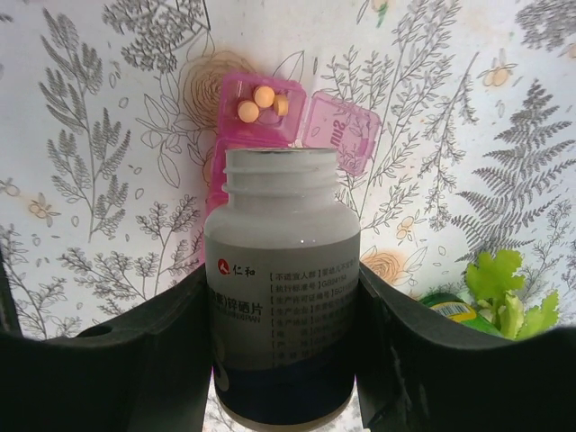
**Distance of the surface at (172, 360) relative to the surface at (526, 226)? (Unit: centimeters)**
30.5 cm

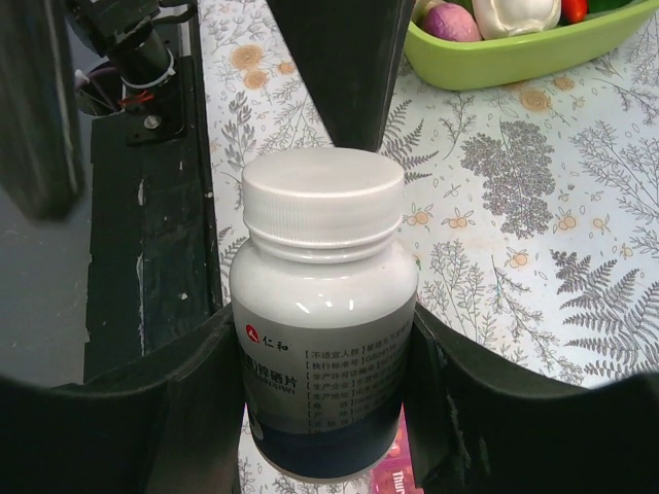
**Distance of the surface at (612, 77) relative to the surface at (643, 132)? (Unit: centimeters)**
7.2 cm

